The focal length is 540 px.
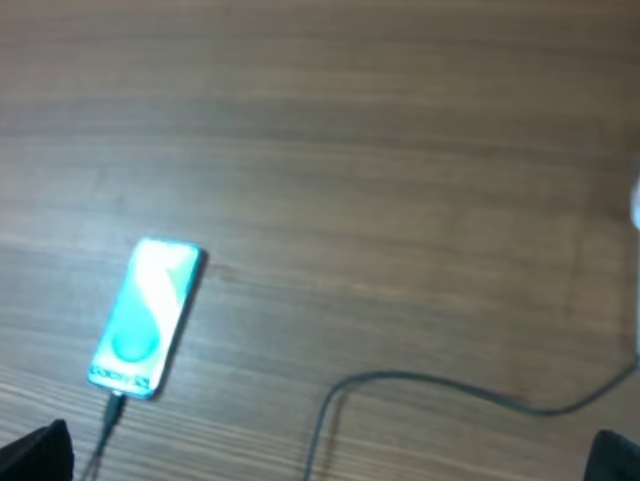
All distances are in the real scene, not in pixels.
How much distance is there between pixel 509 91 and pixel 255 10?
12.28 inches

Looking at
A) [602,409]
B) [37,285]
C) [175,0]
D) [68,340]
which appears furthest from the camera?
[175,0]

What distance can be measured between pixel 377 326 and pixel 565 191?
0.202 meters

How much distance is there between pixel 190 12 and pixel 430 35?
0.296 m

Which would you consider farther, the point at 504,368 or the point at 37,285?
the point at 37,285

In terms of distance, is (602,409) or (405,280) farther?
(405,280)

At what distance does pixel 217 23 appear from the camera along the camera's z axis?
641 millimetres

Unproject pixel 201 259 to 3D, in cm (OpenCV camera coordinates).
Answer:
(-11.2, 1.8, 50.9)

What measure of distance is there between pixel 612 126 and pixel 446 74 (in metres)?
0.163

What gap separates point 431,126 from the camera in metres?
0.519

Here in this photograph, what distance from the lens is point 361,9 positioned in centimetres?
60.3

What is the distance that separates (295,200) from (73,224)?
0.784ft

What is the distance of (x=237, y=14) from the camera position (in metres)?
0.641

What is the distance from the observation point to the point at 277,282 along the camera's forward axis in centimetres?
48.3

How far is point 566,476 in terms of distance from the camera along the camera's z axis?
371mm

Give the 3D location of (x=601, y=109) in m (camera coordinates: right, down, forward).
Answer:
(0.259, -0.120, 0.488)

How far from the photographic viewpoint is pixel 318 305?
0.466 metres

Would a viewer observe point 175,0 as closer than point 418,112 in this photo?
No

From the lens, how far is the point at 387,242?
477mm

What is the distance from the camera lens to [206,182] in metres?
0.547

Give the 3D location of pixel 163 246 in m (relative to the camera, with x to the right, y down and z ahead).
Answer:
(-0.150, 0.006, 0.517)

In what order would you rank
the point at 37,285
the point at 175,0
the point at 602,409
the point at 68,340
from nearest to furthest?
the point at 602,409 < the point at 68,340 < the point at 37,285 < the point at 175,0

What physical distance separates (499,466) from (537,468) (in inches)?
1.04
